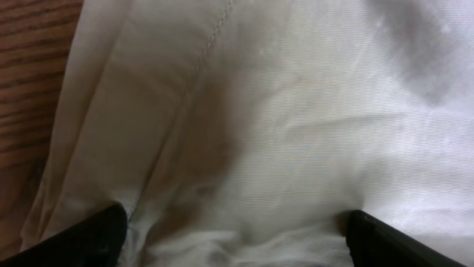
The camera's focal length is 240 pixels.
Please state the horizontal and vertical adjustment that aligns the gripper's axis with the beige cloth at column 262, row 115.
0.4 in right, 1.6 in up

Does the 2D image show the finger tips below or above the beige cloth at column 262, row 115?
below

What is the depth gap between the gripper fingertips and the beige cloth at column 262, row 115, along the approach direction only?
0.4 in

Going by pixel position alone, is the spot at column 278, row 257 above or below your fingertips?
below

